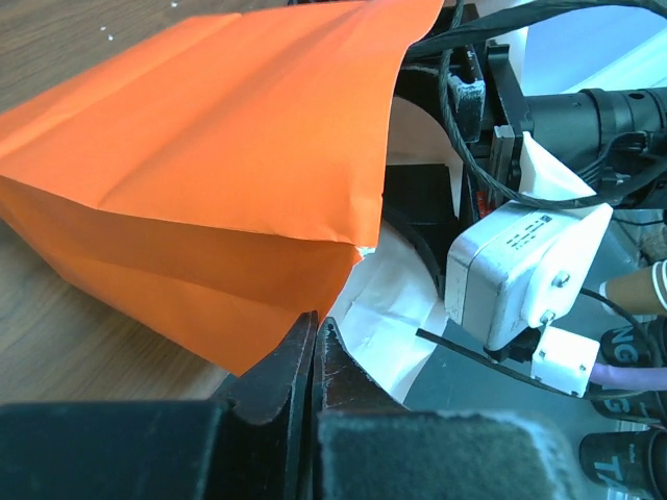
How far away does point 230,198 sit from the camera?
0.136 meters

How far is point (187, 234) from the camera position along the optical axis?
157 millimetres

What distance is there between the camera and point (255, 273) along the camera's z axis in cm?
15.2

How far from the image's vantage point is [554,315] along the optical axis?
0.138m

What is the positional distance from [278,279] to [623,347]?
0.688 meters

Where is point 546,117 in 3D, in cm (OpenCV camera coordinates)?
(9.0, -5.9, 17.5)

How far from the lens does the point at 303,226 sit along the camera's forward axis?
123 mm

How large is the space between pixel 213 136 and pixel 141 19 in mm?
332

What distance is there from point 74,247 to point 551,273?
22.4 centimetres

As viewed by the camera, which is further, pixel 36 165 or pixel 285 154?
pixel 36 165

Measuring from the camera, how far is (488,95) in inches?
7.19

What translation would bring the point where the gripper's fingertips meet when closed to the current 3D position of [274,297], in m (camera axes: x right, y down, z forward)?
(-0.017, -0.008, 0.007)

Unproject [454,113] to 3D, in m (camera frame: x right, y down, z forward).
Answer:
(0.045, -0.055, 0.159)

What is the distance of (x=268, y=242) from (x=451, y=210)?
5.22 inches

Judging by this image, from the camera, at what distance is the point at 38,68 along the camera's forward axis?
328 millimetres

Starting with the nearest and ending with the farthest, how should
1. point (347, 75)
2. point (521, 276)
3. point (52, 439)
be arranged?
point (52, 439) < point (521, 276) < point (347, 75)

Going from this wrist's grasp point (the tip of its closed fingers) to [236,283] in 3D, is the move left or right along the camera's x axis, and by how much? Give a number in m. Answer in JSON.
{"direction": "left", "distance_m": 0.033}

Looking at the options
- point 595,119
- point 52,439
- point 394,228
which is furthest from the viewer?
point 394,228

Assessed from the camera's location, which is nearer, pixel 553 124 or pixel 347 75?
pixel 347 75

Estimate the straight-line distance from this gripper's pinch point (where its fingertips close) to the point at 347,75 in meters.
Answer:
0.092

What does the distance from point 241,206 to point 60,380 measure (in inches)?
9.62

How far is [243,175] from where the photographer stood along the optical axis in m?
0.138

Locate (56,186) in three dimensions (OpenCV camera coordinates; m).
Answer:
(-0.120, -0.028, 0.170)

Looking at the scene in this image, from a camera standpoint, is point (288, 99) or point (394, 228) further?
point (394, 228)

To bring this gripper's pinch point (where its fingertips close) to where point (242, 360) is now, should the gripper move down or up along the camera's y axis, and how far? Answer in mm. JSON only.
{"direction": "down", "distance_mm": 25}

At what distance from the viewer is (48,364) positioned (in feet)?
0.920

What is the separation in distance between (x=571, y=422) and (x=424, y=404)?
285 millimetres
